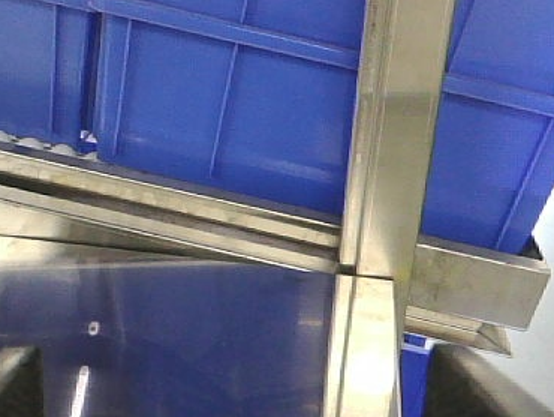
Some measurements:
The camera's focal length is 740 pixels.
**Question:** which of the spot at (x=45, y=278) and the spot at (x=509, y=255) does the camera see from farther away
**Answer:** the spot at (x=509, y=255)

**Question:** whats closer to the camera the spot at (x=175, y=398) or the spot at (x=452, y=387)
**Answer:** the spot at (x=452, y=387)

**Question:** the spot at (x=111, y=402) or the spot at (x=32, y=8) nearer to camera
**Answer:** the spot at (x=111, y=402)

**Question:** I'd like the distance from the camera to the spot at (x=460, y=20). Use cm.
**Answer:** about 65.2 centimetres

